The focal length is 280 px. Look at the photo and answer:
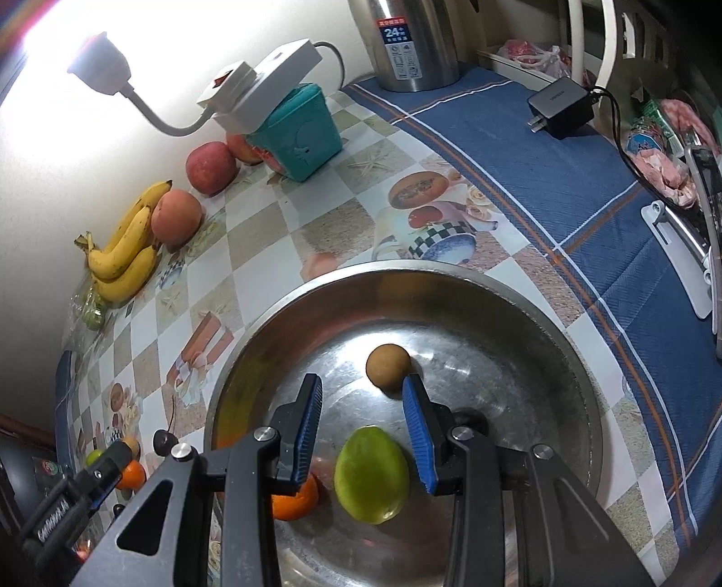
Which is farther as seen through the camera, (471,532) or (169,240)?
(169,240)

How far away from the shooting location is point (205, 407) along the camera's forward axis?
197 mm

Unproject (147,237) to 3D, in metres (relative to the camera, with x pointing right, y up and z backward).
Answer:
(-0.298, 0.084, -0.299)

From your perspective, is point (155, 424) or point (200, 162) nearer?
point (155, 424)

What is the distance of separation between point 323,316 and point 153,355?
230mm

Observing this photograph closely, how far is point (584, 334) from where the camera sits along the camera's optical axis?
132mm

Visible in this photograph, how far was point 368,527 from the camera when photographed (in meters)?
0.126

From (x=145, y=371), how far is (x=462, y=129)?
0.441 meters

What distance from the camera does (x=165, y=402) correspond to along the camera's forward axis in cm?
21.5

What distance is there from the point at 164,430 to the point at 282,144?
0.964 ft

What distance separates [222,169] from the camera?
31.1 cm

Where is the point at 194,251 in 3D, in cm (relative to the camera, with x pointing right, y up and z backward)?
(-20.0, 5.3, -28.9)

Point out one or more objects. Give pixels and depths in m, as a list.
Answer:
- green fruit (370,473): 0.113 m
- steel bowl (564,343): 0.110 m

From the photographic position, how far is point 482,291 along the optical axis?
137 millimetres

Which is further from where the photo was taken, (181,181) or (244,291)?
(181,181)

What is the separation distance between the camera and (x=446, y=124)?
250mm

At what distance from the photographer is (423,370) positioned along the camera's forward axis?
0.160 m

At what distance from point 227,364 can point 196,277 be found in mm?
150
